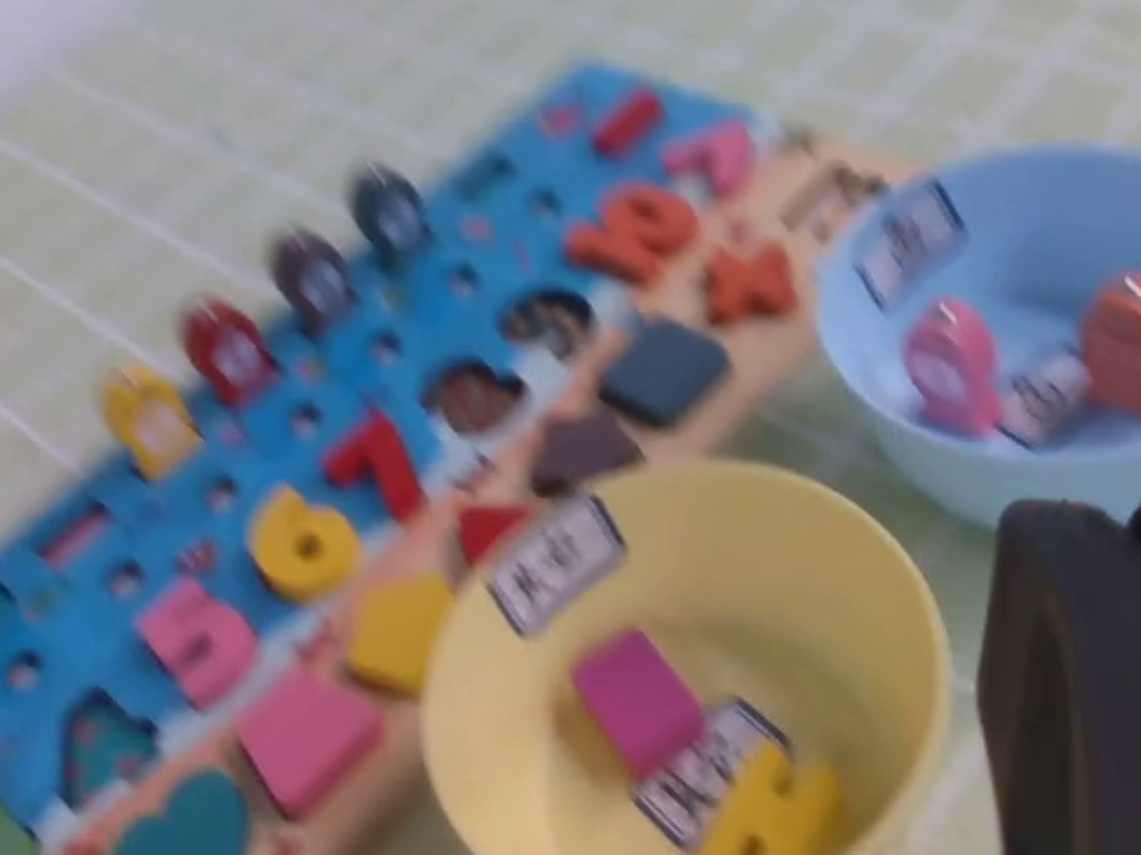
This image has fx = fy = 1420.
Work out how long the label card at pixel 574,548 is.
3.7 centimetres
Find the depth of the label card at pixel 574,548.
38.1 centimetres
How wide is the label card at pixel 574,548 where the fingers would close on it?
2.1 centimetres
